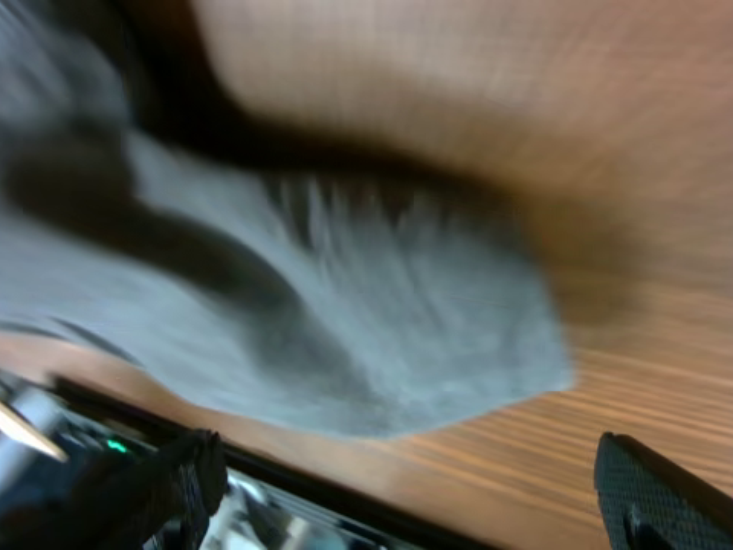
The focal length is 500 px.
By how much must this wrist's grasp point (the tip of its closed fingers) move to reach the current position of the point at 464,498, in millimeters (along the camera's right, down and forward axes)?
(52, 102, 203)

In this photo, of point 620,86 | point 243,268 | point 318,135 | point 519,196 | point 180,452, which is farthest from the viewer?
point 243,268

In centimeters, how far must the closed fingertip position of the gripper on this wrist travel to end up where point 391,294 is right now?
7.2

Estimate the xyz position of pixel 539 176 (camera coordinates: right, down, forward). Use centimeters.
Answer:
(4.8, -2.7, 13.2)

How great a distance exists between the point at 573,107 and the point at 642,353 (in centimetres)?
8.8

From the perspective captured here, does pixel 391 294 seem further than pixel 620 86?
Yes

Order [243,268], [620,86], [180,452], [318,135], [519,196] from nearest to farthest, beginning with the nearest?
[180,452]
[620,86]
[519,196]
[318,135]
[243,268]

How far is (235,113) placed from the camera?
0.564 ft

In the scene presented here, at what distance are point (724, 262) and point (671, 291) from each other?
1.7 centimetres

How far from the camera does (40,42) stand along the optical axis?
16.4 centimetres

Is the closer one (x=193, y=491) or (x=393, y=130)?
(x=193, y=491)

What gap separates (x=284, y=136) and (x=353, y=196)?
38 millimetres

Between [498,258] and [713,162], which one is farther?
[498,258]

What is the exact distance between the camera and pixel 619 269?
0.457 feet

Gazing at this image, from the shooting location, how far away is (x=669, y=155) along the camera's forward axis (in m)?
0.112

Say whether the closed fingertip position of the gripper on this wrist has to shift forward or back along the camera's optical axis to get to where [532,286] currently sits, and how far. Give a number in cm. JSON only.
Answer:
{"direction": "forward", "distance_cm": 5.5}

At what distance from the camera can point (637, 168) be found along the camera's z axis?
0.386ft

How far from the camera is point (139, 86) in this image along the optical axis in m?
0.169

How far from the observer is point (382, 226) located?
0.149m

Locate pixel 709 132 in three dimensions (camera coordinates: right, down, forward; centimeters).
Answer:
(7.7, -3.2, 10.4)

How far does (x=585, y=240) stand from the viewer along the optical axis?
0.138 metres

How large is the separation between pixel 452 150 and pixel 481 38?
0.032m

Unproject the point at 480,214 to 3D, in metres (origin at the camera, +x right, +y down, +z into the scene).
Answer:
(0.035, -0.018, 0.149)

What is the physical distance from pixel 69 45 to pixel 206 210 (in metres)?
0.064

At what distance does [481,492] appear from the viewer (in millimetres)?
280

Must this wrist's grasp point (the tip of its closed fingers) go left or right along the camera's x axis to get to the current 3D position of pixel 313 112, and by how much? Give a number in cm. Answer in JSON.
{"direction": "left", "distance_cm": 2.4}

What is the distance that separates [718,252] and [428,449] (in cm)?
19.3
